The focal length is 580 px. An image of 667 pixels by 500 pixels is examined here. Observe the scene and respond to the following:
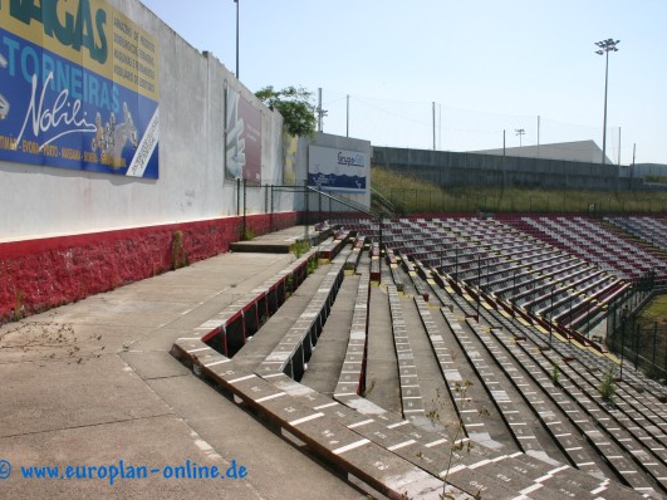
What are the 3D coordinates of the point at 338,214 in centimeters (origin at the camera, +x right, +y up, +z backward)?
(24, 167, -2695)

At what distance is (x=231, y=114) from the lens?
612 inches

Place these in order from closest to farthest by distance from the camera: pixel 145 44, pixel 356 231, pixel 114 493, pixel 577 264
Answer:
pixel 114 493
pixel 145 44
pixel 356 231
pixel 577 264

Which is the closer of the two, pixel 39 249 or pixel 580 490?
pixel 580 490

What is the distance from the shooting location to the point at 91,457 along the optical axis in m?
3.12

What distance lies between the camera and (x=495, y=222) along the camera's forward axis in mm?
36047

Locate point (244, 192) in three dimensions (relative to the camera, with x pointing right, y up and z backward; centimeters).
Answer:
(-240, 154, -1564)

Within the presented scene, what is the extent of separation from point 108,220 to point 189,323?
3.30m

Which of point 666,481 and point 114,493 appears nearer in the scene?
point 114,493

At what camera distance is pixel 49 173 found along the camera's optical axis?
7.16 m

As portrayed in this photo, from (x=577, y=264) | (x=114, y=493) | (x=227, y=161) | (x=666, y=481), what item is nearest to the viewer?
(x=114, y=493)

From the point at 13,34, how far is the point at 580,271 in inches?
1121

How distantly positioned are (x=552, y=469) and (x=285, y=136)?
2158cm

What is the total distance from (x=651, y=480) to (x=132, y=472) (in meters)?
5.72

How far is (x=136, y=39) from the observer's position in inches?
374

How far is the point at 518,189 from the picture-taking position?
46.3 m

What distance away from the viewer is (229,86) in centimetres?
1523

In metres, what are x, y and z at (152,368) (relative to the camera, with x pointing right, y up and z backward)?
(-1.47, -0.97, -4.74)

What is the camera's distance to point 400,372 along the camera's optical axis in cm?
674

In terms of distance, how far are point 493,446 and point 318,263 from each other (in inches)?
383

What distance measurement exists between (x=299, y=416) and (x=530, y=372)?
21.5ft

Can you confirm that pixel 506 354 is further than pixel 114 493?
Yes

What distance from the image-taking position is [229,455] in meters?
3.27
